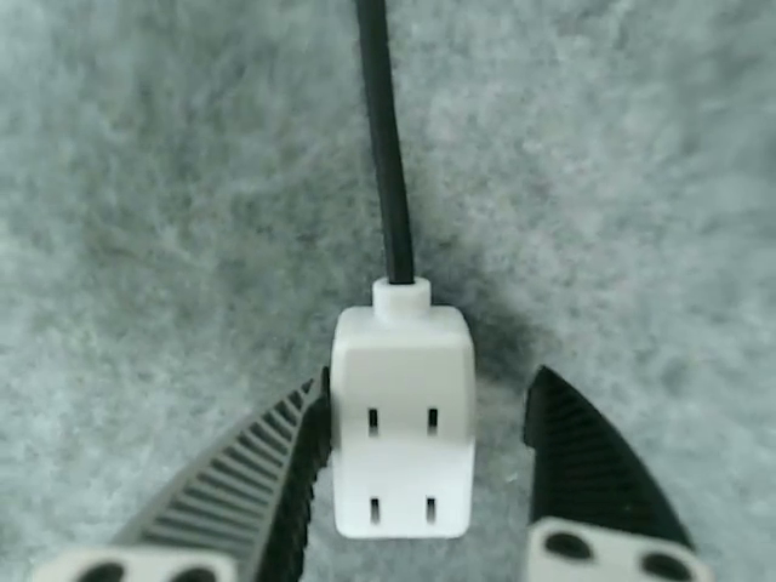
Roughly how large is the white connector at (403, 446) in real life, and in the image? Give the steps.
True size ~ 5.3 cm
Opposite edges: (403, 285), (403, 537)
Size in pixels = 537 - 285 = 252 px
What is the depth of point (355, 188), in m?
0.119
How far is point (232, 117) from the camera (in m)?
0.117
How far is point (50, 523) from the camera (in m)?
0.154
